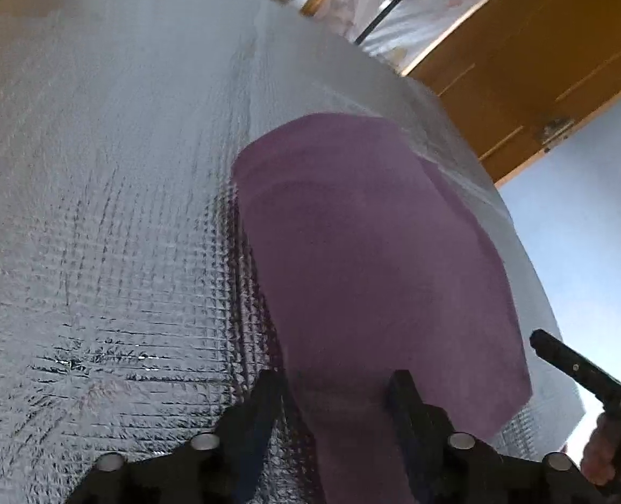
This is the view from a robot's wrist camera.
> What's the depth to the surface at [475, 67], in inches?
50.9 inches.
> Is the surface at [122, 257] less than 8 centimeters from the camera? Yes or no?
No.
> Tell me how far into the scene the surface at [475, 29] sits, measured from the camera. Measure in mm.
Maybe 1312 millimeters.
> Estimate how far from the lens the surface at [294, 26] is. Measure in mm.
About 466 millimeters from the camera.
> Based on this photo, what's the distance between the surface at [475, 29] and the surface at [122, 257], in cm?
That's roughly 193.2 centimeters.
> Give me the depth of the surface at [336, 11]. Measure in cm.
137.2 centimeters or so.
